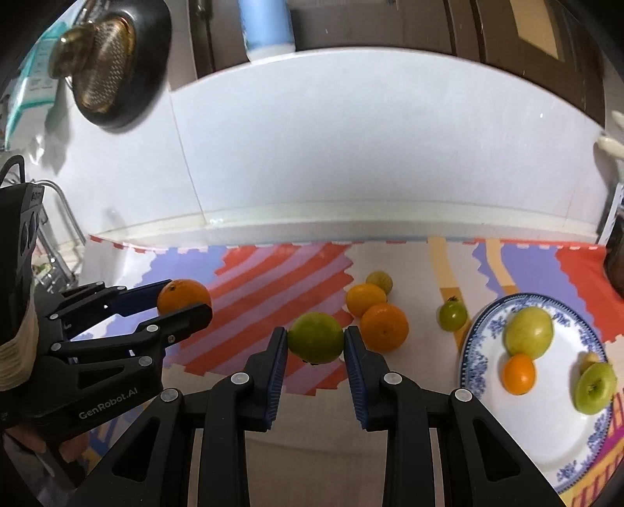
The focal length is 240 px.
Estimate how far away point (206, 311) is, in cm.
13.9
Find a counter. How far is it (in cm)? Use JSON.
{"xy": [312, 441], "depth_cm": 14.0}
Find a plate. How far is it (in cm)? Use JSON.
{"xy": [484, 351], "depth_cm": 16.0}
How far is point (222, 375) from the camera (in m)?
0.187
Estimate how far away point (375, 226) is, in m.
0.284
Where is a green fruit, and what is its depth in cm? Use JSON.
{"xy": [316, 337], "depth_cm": 10.8}
